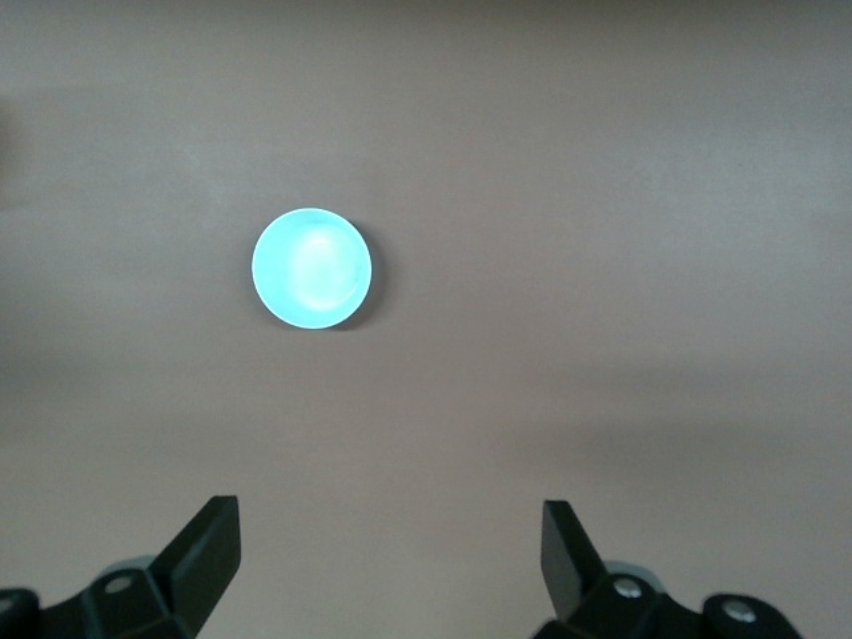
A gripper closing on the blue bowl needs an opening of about 12 cm.
